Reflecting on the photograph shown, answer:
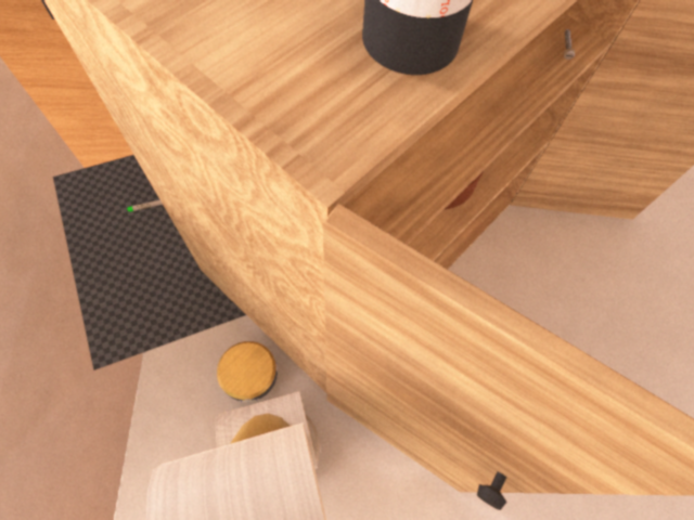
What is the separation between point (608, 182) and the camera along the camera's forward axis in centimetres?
81.1

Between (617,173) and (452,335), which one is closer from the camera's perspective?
(452,335)

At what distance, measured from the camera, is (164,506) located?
297 millimetres

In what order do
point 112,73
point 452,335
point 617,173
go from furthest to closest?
1. point 617,173
2. point 112,73
3. point 452,335

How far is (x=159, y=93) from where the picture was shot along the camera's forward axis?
33.1 centimetres

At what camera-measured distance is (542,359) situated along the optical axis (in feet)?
0.748

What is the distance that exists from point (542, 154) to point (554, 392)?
600mm

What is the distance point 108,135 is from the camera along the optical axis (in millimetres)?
1981

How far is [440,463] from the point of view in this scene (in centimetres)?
60.8

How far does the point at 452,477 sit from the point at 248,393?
0.300m

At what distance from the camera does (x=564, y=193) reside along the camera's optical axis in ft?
2.800

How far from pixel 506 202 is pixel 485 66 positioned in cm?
63.0

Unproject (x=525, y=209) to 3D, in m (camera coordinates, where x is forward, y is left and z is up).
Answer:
(0.908, -0.326, 0.092)

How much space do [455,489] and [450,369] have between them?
1.552 ft

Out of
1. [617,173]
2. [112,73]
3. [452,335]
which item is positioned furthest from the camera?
[617,173]

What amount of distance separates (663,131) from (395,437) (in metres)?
0.562

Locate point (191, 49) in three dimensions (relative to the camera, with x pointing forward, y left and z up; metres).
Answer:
(0.297, 0.090, 0.122)

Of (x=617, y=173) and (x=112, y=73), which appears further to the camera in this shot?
(x=617, y=173)

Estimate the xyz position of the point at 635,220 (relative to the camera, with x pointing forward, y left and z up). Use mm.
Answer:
(907, -532, 73)

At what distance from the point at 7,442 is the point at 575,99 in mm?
1108

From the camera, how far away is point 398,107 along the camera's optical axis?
284 millimetres

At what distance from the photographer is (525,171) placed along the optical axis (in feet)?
2.656
